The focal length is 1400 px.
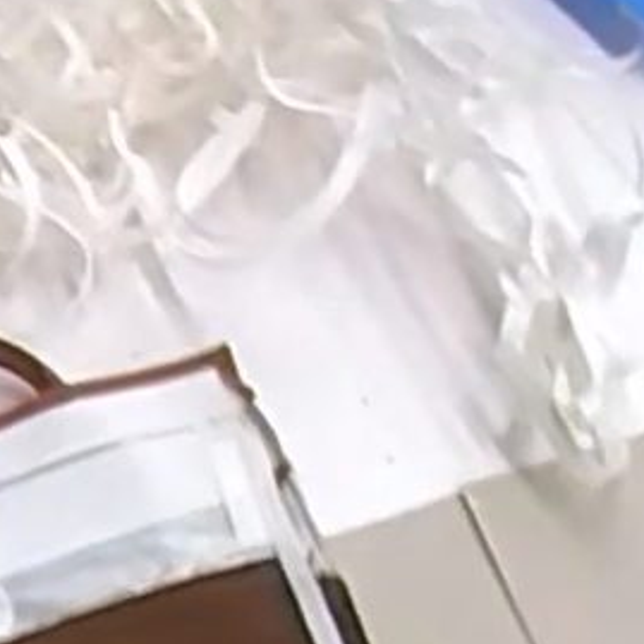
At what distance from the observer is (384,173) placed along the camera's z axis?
2.060 feet

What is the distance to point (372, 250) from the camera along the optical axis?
0.609 m

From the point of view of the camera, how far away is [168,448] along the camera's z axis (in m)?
0.531

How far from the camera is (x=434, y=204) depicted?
624mm

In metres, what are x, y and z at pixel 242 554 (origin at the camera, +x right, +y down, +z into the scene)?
(-0.027, 0.080, 0.498)

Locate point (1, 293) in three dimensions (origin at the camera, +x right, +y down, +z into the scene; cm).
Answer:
(-13.9, -1.3, 61.4)

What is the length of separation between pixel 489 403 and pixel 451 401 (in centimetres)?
1.5

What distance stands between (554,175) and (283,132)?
0.504 ft

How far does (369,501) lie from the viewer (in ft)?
1.706

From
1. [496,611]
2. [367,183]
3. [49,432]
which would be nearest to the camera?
[496,611]

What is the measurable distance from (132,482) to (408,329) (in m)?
0.130

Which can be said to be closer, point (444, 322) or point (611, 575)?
point (611, 575)

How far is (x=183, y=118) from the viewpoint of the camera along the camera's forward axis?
0.687 m

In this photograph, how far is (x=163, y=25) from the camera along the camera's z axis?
0.653 m

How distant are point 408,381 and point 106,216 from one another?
157 mm

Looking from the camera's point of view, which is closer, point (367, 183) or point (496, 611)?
point (496, 611)

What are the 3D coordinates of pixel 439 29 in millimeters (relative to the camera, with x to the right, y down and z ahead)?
(51, -127, 600)

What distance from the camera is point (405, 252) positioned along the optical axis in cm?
60.9

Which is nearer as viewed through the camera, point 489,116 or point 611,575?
point 611,575

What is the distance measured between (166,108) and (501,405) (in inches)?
9.43

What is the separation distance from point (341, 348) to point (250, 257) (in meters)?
0.058

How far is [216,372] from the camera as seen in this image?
0.551m

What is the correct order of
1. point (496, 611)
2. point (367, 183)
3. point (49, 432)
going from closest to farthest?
1. point (496, 611)
2. point (49, 432)
3. point (367, 183)
